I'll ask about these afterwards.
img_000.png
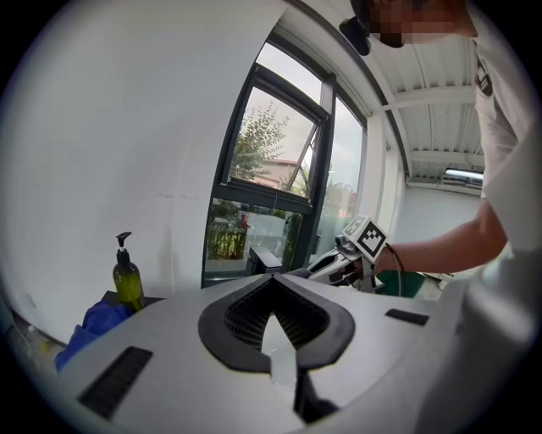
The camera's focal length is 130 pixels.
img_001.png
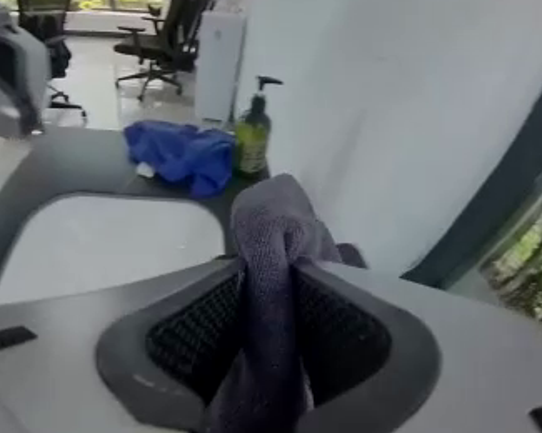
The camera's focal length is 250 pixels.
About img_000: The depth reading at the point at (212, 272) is 32.1 inches.
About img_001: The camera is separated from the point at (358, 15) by 12.2 inches.
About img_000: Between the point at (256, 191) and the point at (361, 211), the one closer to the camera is the point at (256, 191).
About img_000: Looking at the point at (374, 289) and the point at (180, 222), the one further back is the point at (180, 222).
